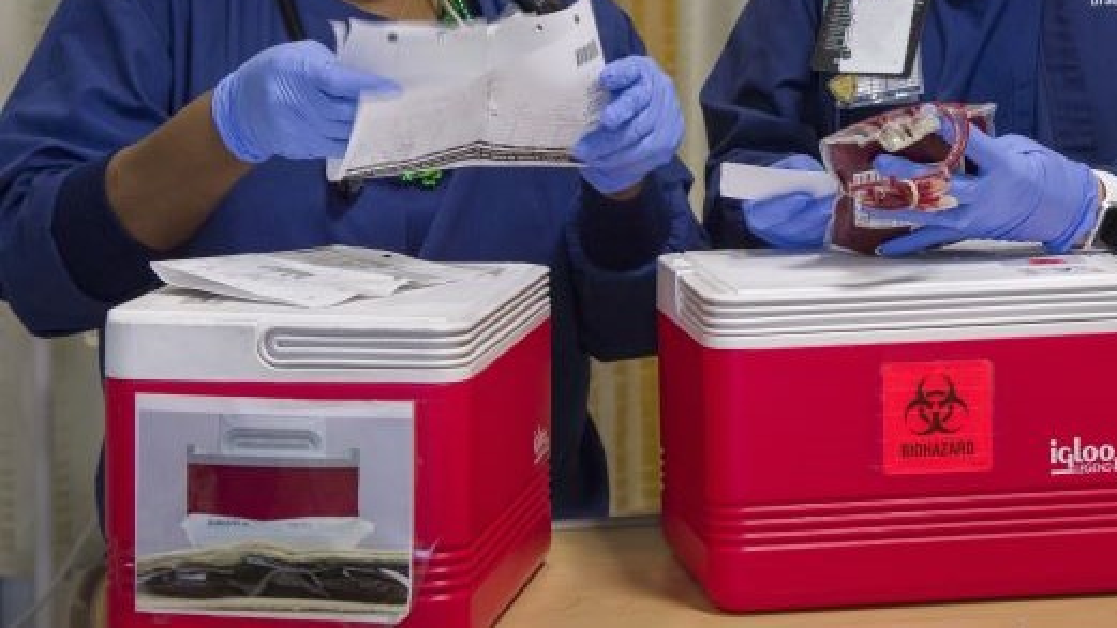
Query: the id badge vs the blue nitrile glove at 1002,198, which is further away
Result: The id badge
